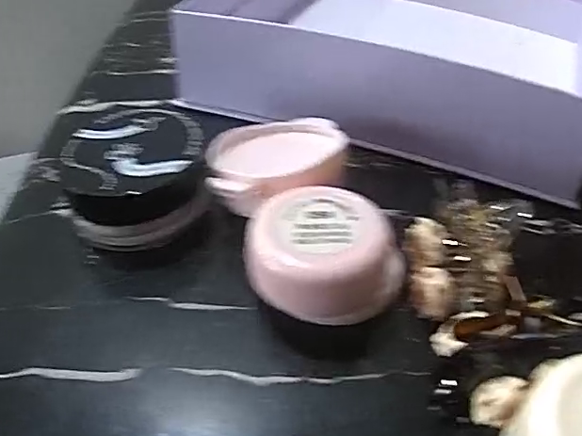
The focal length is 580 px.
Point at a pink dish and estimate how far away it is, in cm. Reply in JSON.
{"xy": [324, 258], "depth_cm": 18.9}
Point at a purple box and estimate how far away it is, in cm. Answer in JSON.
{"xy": [439, 20], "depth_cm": 40.4}
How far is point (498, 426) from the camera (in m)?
0.18
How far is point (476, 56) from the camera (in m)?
0.36
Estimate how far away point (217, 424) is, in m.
0.18
